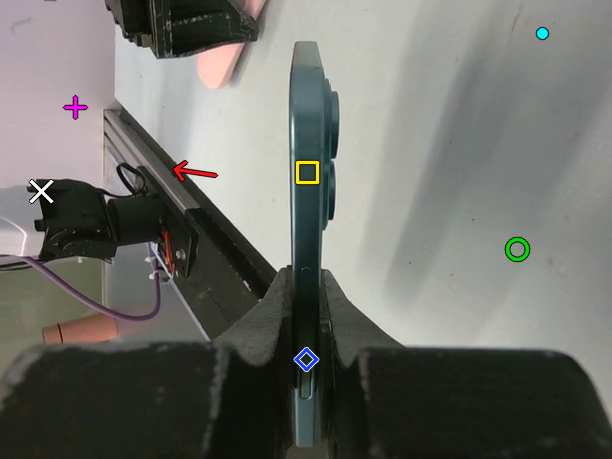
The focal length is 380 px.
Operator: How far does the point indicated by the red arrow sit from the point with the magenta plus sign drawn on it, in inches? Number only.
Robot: 12.3
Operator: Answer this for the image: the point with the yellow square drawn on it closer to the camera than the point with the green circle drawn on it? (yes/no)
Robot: yes
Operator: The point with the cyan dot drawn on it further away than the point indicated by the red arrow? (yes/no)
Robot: no
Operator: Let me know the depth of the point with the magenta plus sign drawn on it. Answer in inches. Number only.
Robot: 25.3
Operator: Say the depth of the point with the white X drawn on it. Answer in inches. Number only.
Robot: 15.7
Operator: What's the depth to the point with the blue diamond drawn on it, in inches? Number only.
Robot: 4.3
